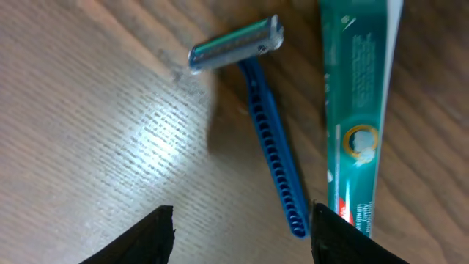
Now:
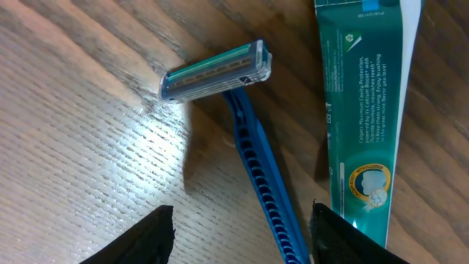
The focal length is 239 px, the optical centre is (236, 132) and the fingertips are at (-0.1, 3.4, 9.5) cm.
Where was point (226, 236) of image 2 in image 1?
[237, 196]
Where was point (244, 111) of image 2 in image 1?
[257, 80]
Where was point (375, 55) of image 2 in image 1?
[366, 34]
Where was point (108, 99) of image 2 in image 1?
[142, 70]
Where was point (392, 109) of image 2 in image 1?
[379, 79]
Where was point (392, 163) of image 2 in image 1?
[379, 124]
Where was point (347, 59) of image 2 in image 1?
[343, 37]
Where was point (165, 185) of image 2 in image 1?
[186, 148]
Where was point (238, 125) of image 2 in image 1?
[251, 92]
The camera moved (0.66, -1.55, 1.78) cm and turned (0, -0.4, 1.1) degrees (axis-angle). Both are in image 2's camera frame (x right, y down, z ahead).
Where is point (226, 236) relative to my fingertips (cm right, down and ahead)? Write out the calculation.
Match in image 1: (237, 196)
Lens distortion: small
Corrected for the turn = (237, 196) rotated by (0, 0.4, -1.1) degrees = (240, 196)
Disparity in y = 196 − 236 = -40 px
Pixels from centre = 196 − 132 = 64 px
Depth = (focal length × move down − pixels from centre × move ahead) ÷ disparity = (239 × (-1.55) − 64 × 1.78) ÷ (-40) = (-370.45 − 113.92) ÷ (-40) = -484.37 ÷ (-40) = 12.1 cm
Right of the camera = (x − centre x) × depth ÷ focal length = (226 − 236) × 12.1 ÷ 239 = -0.5 cm
Down from the camera = (y − centre y) × depth ÷ focal length = (236 − 132) × 12.1 ÷ 239 = 5.3 cm
Offset = (right, down, depth) − fingertips = (-0.5, 5.3, 12.1) − (-0.1, 3.4, 9.5) = (-0.4, 1.9, 2.6) cm
Between the fingers? no
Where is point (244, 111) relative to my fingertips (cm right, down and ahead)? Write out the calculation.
Match in image 1: (257, 80)
Lens distortion: small
Corrected for the turn = (257, 80) rotated by (0, 0.4, -1.1) degrees = (258, 80)
Disparity in y = 80 − 111 = -31 px
Pixels from centre = 80 − 132 = -52 px
Depth = (focal length × move down − pixels from centre × move ahead) ÷ disparity = (239 × (-1.55) − (-52) × 1.78) ÷ (-31) = (-370.45 − (-92.56)) ÷ (-31) = -277.89 ÷ (-31) = 9.0 cm
Right of the camera = (x − centre x) × depth ÷ focal length = (244 − 236) × 9.0 ÷ 239 = 0.3 cm
Down from the camera = (y − centre y) × depth ÷ focal length = (111 − 132) × 9.0 ÷ 239 = -0.8 cm
Offset = (right, down, depth) − fingertips = (0.3, -0.8, 9.0) − (-0.1, 3.4, 9.5) = (0.4, -4.2, -0.5) cm
Between the fingers? no
